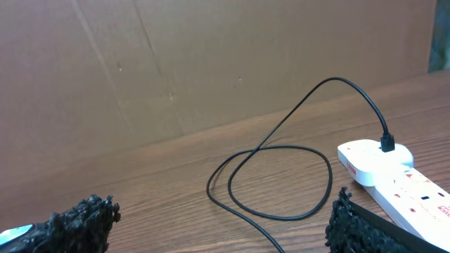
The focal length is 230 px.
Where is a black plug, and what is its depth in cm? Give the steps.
Pixel: (387, 140)
Opposite edges: (387, 133), (387, 151)
Size in the image = 151 - 133 = 18 px
Actual size ≈ 2.5 cm
Distance = focal length * actual size / size in the image = 230 * 2.5 / 18 = 31.9 cm
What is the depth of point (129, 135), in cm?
66.5
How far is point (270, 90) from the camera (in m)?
0.604
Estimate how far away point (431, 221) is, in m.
0.226
